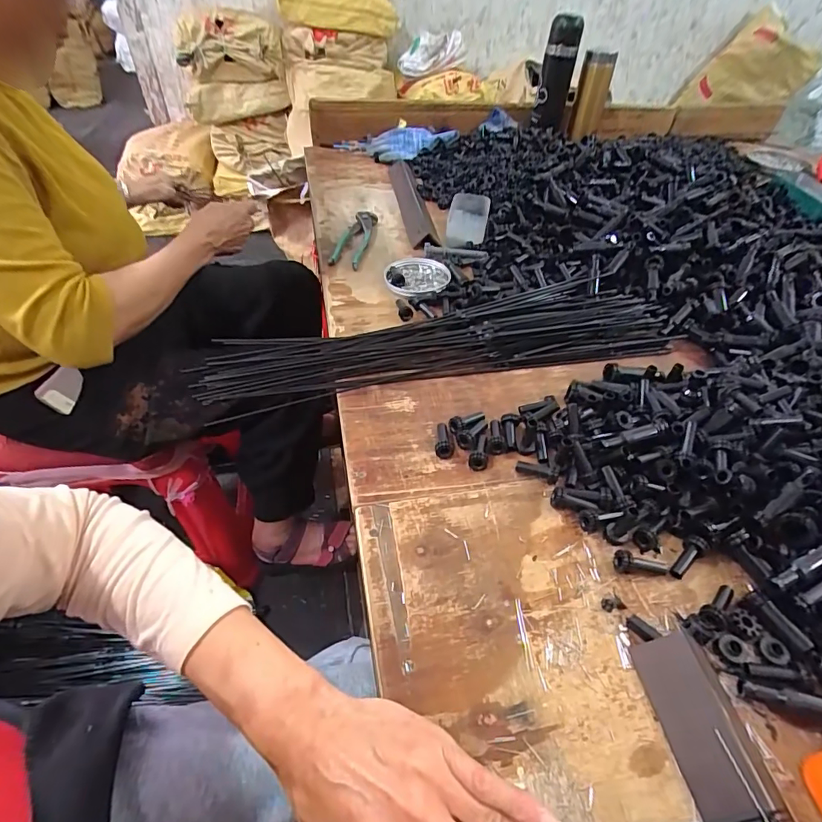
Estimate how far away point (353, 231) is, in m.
0.721
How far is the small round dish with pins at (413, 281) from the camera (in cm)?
66.7
